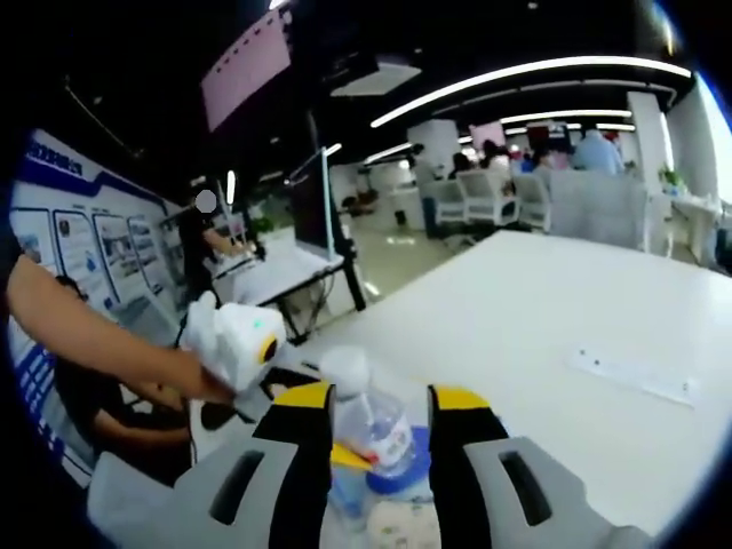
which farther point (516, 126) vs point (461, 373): point (516, 126)
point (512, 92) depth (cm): 320
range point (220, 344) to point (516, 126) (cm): 591
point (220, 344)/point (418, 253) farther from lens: point (418, 253)
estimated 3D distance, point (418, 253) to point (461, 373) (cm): 305
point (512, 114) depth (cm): 376
